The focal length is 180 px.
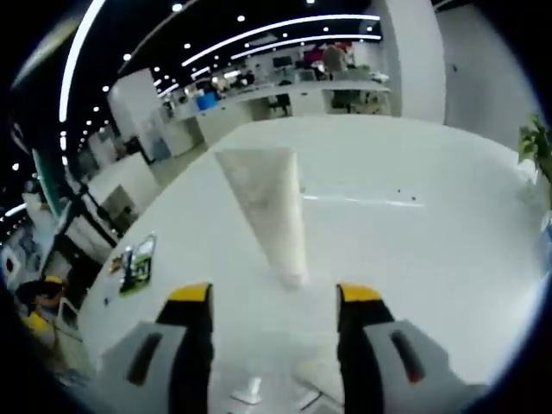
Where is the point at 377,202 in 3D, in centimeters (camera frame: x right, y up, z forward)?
(18.2, 0.6, 28.9)

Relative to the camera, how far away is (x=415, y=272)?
0.585 feet

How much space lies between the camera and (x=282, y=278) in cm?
21.4

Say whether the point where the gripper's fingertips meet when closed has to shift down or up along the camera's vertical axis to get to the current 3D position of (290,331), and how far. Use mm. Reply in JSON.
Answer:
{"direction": "down", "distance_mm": 92}

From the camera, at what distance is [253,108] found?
2517 mm

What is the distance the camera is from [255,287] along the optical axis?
0.228 metres

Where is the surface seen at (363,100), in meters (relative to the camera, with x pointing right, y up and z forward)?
(1.417, 1.706, 2.314)

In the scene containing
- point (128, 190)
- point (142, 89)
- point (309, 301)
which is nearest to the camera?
point (309, 301)

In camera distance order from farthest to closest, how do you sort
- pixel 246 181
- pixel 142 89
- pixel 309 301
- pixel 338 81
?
pixel 142 89
pixel 338 81
pixel 309 301
pixel 246 181

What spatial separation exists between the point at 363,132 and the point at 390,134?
0.097 m

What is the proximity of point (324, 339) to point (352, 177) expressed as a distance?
309mm

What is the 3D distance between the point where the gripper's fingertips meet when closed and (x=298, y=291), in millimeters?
101

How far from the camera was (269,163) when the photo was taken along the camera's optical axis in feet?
0.358

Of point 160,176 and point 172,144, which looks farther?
point 172,144

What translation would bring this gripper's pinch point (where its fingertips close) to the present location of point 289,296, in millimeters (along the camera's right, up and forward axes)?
(6, -60, 81)

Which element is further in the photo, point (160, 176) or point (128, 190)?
point (160, 176)

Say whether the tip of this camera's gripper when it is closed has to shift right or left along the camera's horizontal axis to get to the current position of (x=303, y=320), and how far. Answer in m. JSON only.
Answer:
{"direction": "right", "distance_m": 0.021}

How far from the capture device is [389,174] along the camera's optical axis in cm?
33.6

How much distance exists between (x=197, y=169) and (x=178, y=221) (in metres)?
0.267

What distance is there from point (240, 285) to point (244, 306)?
0.034m

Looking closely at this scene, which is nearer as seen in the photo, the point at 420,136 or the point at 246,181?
the point at 246,181

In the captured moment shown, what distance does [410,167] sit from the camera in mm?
337

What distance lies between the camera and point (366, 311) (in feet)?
0.215

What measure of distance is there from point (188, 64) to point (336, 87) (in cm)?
511.6

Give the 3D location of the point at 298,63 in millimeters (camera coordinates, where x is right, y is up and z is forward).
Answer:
(670, 4178, 4057)

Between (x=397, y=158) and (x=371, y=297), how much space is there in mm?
432

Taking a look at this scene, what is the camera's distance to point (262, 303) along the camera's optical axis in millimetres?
209
